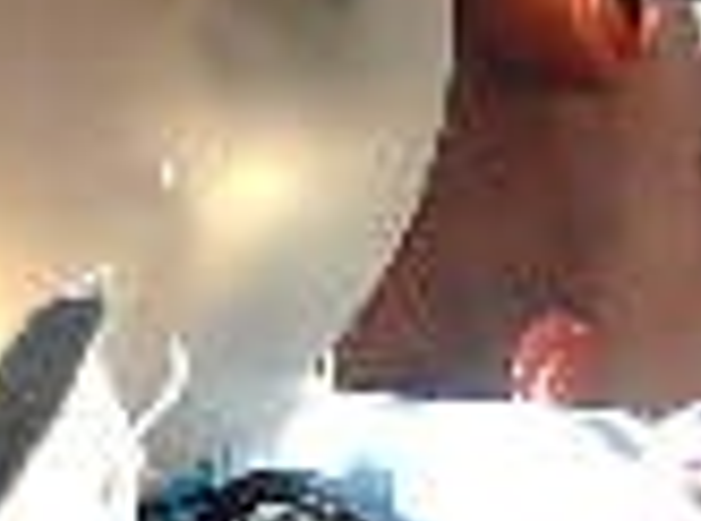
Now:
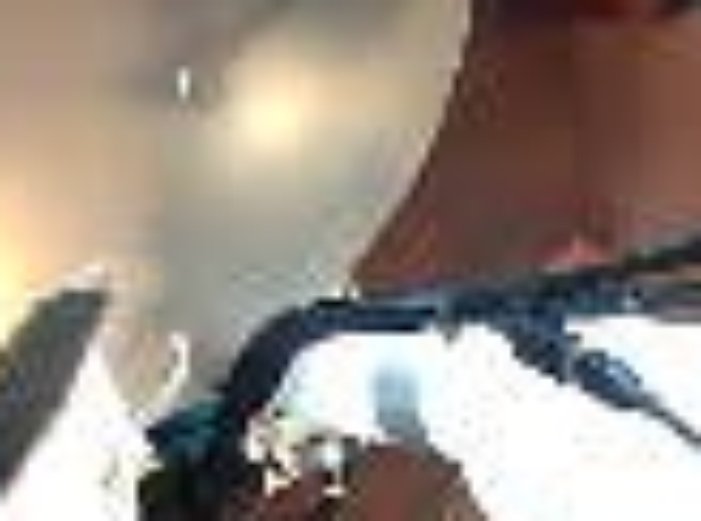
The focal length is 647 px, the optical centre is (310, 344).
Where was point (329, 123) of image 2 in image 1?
[314, 194]
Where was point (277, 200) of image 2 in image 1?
[265, 268]
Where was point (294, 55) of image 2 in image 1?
[280, 129]
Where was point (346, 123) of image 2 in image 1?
[331, 194]
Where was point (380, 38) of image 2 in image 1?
[363, 112]
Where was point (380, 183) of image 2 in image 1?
[365, 252]
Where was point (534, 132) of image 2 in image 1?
[513, 200]
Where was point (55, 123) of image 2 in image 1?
[47, 195]
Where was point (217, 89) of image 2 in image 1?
[205, 164]
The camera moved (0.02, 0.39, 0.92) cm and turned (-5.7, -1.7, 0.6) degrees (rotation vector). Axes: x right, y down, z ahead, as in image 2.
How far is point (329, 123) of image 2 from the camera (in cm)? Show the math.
In image 1: (314, 194)
Lens distortion: small
Without the rotation = (314, 194) rotated by (5.7, 1.7, -0.6) degrees = (332, 124)
Parallax in x = 332 - 329 = 3 px, too small to triangulate
Depth: about 43.1 cm
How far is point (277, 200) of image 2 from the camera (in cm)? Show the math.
In image 1: (265, 268)
Lens distortion: small
Without the rotation = (265, 268) rotated by (5.7, 1.7, -0.6) degrees = (283, 202)
Parallax in x = 283 - 277 = 6 px, too small to triangulate
Depth: about 40.8 cm
